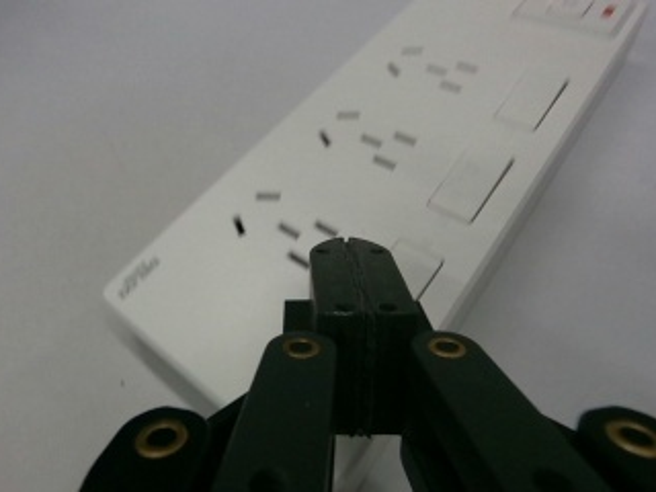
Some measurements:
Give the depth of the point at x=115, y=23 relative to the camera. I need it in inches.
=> approx. 10.4 in
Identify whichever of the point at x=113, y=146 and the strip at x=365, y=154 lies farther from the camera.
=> the point at x=113, y=146
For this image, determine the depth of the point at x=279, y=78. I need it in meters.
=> approx. 0.213 m
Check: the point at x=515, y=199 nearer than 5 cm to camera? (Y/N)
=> N
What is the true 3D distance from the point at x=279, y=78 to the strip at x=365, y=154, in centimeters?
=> approx. 9.3 cm
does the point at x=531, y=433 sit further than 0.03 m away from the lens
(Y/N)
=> Y
